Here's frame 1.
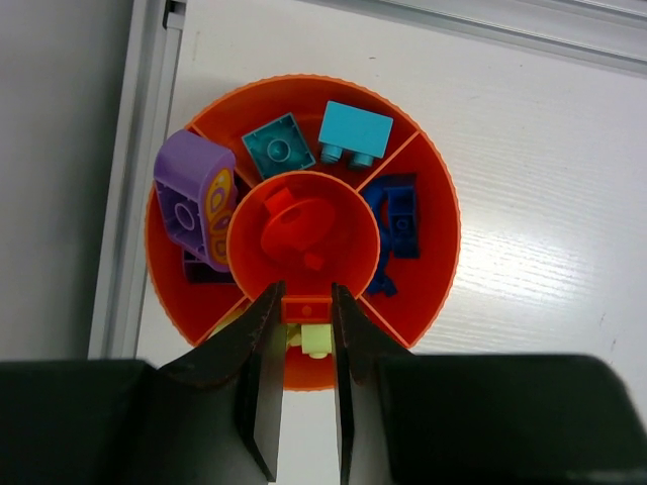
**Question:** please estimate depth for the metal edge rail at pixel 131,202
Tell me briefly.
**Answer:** Estimated at 31.2 cm.

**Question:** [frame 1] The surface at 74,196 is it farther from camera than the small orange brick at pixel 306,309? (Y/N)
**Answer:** Y

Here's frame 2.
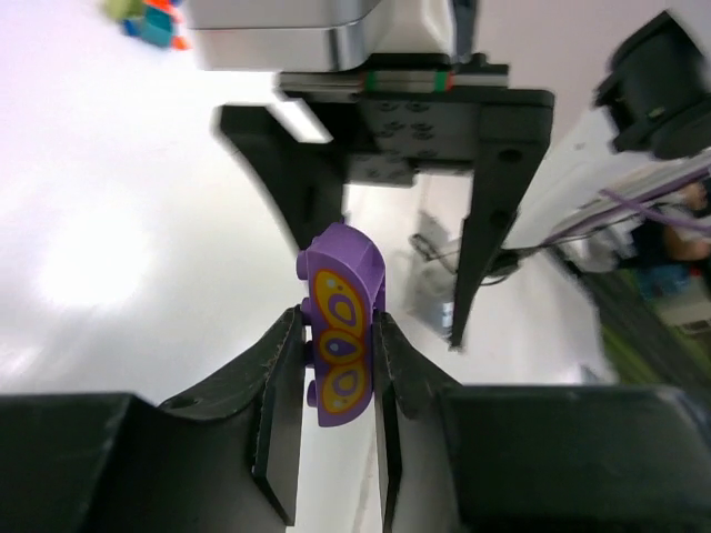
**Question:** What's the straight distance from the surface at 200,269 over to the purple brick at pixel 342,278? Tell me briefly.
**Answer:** Straight line: 32.2 cm.

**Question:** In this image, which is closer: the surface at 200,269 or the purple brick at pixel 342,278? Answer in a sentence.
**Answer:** I'd say the purple brick at pixel 342,278.

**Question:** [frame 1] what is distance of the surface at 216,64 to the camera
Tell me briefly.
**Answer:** Depth: 26.3 cm.

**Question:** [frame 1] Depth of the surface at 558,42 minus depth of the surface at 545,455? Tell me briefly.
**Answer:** Roughly 24.6 cm.

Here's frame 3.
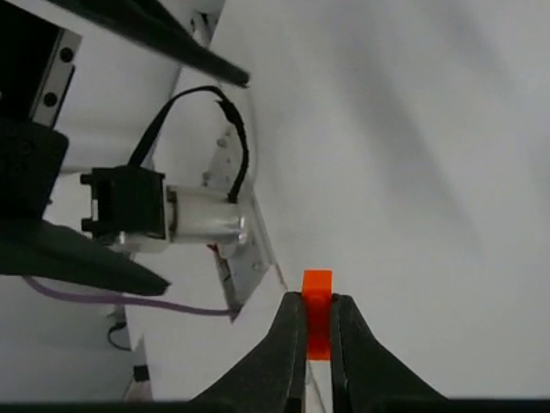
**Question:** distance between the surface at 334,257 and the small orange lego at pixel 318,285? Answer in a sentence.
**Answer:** That's roughly 31.8 cm.

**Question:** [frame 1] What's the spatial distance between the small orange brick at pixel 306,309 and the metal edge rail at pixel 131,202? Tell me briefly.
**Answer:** Close to 23.9 cm.

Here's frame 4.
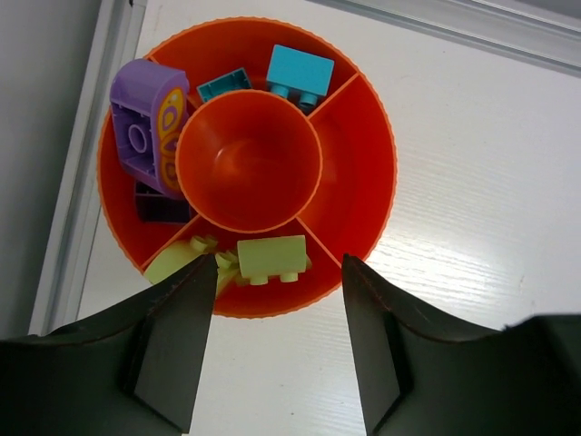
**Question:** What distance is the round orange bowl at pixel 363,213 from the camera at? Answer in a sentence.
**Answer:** It's 20.7 cm away.

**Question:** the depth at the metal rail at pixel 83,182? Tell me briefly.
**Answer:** Maybe 27.6 cm.

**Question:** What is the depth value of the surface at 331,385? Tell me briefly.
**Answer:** About 27.9 cm.

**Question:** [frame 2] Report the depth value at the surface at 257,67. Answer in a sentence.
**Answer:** I'd estimate 10.3 cm.

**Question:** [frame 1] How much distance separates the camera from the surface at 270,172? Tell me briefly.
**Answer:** About 22.6 cm.

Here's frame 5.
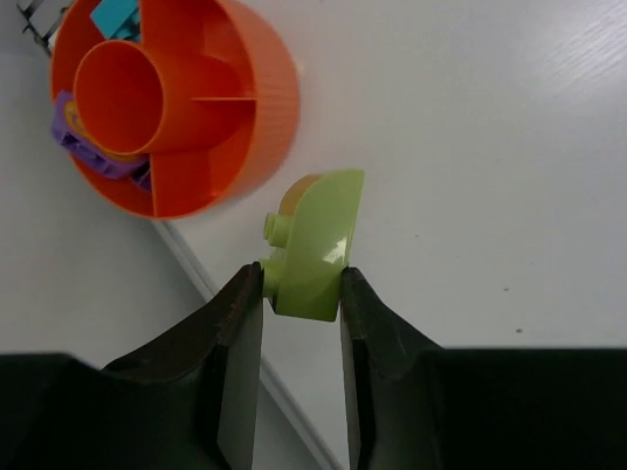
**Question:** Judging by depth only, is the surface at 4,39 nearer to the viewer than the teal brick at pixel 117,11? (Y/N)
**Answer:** N

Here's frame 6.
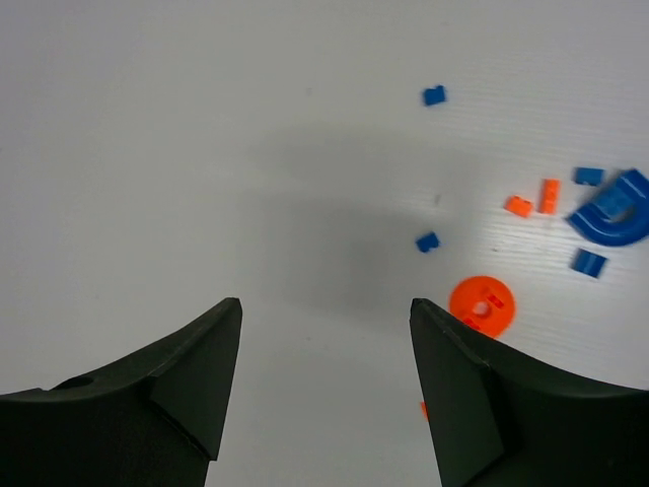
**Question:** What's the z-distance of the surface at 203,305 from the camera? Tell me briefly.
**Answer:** Roughly 37.1 cm.

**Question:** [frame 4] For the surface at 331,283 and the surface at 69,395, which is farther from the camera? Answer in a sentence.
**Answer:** My answer is the surface at 331,283.

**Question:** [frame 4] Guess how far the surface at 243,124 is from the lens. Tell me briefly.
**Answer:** 19.6 cm.

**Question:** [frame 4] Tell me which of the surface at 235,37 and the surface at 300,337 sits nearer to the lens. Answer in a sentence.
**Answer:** It's the surface at 235,37.

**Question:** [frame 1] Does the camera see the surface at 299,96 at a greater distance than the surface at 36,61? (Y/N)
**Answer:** N

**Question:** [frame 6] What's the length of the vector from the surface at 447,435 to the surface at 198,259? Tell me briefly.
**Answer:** About 30.6 cm.

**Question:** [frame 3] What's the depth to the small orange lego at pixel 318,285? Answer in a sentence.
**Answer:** I'd estimate 13.9 cm.

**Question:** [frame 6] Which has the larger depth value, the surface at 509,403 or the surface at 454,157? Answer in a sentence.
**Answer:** The surface at 454,157 is the more distant one.

